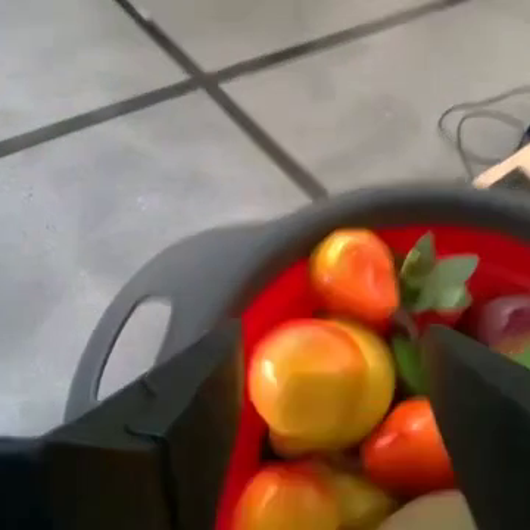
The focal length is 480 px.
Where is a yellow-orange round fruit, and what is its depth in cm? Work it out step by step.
Position in the image: (286, 499)
Edge pixels: (242, 496), (333, 496)
Span in pixels = 333 − 242 = 91 px
Physical span ≈ 2.6 cm
Depth = focal length × physical span ÷ span in pixels = 480 × 2.6 ÷ 91 = 13.7 cm
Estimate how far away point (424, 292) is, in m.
0.166
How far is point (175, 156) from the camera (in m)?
1.619
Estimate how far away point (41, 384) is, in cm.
112.5
